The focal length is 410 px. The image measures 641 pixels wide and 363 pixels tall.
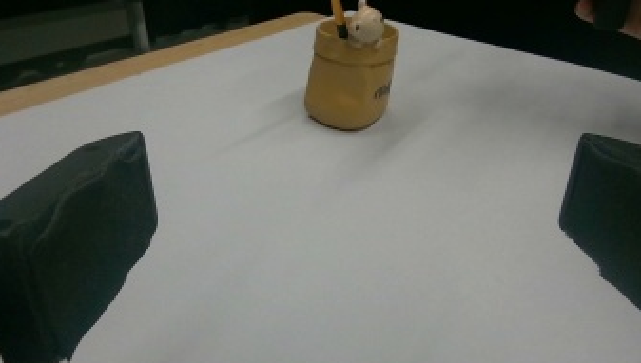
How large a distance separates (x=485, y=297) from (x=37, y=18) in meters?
1.963

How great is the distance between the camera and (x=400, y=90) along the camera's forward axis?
1.443 ft

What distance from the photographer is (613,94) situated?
0.467 m

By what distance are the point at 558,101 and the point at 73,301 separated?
493 mm

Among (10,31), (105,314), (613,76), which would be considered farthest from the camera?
(10,31)

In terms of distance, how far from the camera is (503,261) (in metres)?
0.246

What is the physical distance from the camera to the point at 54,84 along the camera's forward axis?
1.463 ft

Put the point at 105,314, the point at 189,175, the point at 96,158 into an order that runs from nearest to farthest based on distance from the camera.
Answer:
the point at 96,158, the point at 105,314, the point at 189,175

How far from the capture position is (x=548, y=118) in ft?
1.331

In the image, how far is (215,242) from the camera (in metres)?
0.246

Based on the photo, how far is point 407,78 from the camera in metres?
0.468

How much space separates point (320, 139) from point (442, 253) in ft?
0.480

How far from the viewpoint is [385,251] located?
0.247 m

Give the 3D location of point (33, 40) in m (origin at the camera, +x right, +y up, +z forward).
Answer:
(-1.087, 0.534, 1.552)

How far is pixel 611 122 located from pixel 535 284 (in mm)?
271

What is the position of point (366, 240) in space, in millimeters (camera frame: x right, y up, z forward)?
(28, -36, 255)

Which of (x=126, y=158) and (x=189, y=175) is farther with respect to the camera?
(x=189, y=175)

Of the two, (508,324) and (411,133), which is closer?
(508,324)

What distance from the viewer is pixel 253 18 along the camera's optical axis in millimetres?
1547

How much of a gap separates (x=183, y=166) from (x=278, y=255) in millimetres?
115

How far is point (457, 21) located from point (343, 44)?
24.76 inches

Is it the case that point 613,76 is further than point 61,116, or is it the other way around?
point 613,76

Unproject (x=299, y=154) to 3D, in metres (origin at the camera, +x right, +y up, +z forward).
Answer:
(-0.016, 0.021, 0.328)
